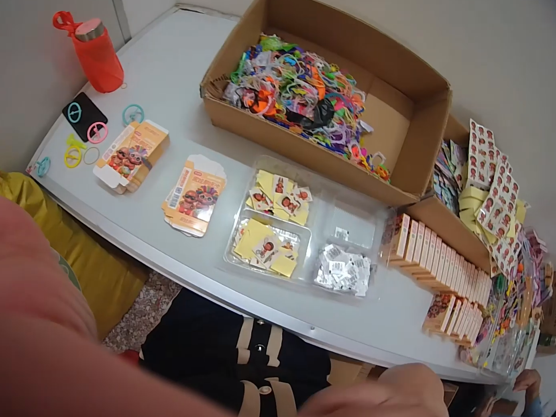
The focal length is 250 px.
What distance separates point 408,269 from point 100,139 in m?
0.725

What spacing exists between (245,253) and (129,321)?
871 mm

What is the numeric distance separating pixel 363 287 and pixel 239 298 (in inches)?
9.68

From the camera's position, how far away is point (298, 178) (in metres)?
0.488

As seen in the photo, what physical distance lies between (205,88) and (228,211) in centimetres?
22.0

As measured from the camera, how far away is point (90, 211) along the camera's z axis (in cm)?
40.4

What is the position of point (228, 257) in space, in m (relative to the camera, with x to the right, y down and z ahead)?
(-0.088, 0.087, 0.429)

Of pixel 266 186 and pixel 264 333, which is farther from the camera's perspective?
pixel 266 186

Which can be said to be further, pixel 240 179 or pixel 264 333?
pixel 240 179

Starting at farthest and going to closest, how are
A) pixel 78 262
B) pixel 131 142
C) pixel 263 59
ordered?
pixel 78 262, pixel 263 59, pixel 131 142

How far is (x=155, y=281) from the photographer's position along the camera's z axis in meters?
0.958

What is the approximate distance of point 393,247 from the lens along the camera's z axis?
1.484ft

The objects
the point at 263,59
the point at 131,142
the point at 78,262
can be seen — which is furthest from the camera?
the point at 78,262

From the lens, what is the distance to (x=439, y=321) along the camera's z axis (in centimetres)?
43.9

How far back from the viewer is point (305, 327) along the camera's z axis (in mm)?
432

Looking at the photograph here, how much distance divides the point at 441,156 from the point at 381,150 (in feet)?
0.639

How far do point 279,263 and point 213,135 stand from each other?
0.282 meters

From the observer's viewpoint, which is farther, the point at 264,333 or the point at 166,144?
the point at 166,144

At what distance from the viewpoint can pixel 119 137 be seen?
1.244ft

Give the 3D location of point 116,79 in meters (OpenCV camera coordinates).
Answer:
(-0.365, -0.311, 0.426)

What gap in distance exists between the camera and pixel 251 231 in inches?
17.20

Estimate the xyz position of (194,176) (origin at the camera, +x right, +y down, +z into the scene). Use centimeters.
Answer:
(-15.7, -6.0, 44.4)

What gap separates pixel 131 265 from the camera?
2.577 feet
